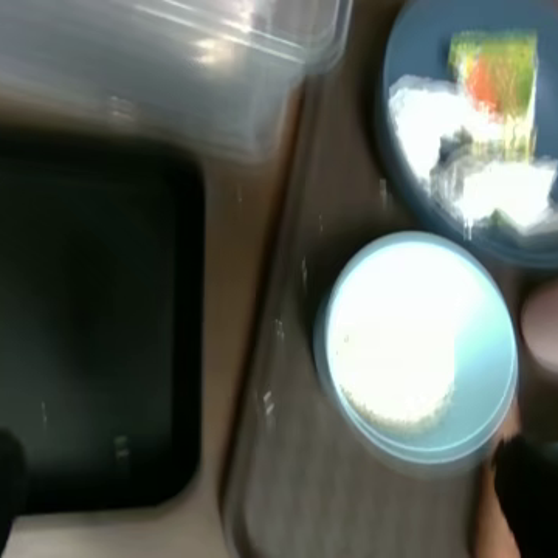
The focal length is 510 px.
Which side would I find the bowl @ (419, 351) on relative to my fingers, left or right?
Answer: right
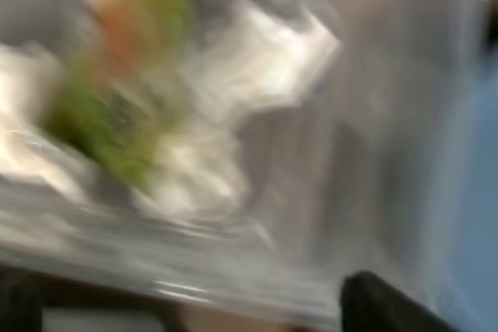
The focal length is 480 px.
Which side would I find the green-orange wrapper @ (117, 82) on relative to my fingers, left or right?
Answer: left
